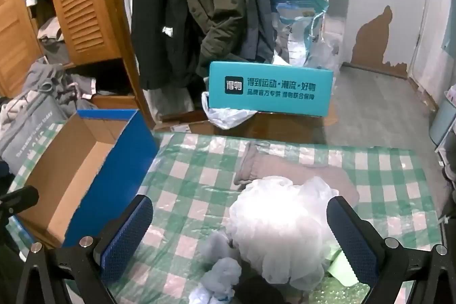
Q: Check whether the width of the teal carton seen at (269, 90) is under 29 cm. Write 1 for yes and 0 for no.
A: 1
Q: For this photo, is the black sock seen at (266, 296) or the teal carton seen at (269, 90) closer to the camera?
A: The black sock.
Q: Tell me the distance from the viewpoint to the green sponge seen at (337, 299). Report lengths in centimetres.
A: 18.3 cm.
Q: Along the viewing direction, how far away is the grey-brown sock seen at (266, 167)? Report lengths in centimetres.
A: 30.0 cm.
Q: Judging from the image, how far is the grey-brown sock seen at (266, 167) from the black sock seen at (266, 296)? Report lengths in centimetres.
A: 18.4 cm.
